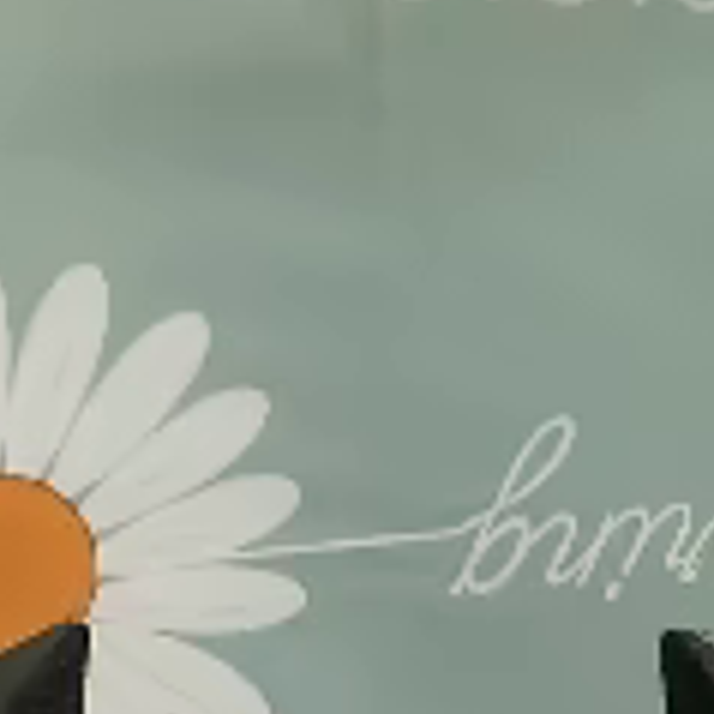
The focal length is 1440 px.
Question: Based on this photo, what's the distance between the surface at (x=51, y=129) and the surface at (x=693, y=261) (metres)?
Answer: about 0.143 m

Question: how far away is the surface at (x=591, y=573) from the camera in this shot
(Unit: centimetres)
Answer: about 31.7 cm

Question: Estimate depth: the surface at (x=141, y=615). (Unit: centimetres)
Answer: about 27.9 cm

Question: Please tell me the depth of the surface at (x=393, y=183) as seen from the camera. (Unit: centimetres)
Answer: about 29.6 cm

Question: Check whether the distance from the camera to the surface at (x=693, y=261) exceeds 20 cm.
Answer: yes

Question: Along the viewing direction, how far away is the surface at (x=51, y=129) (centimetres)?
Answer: about 27.0 cm

